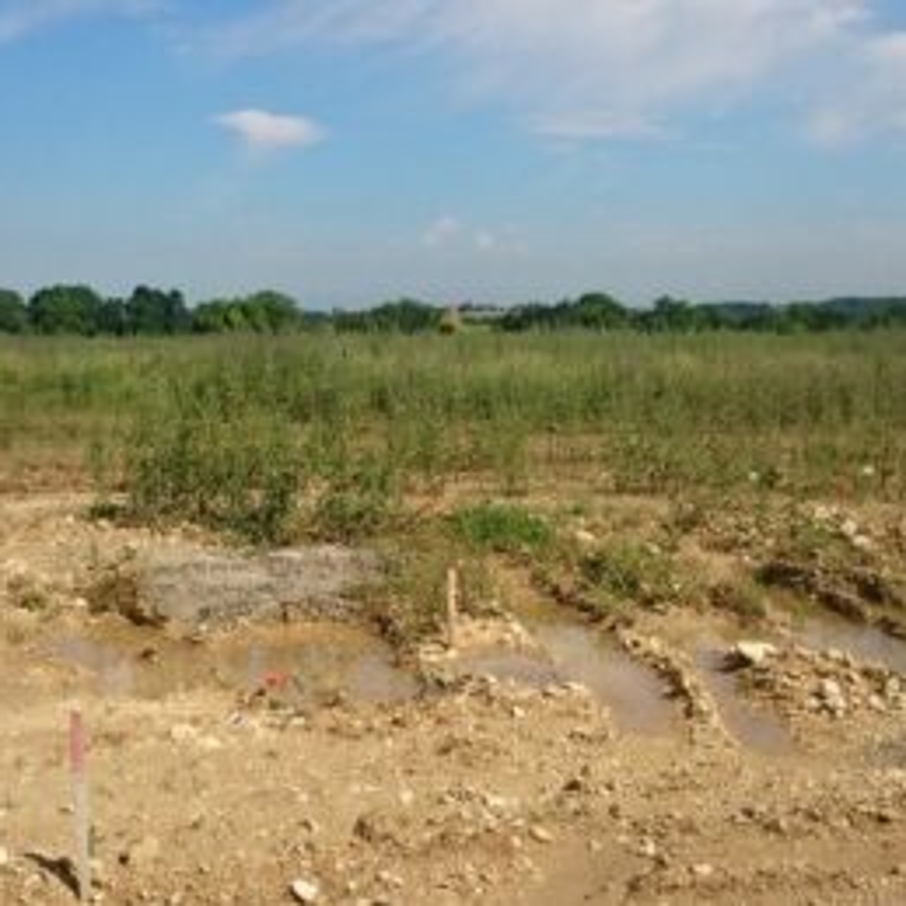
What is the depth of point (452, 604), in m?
7.29
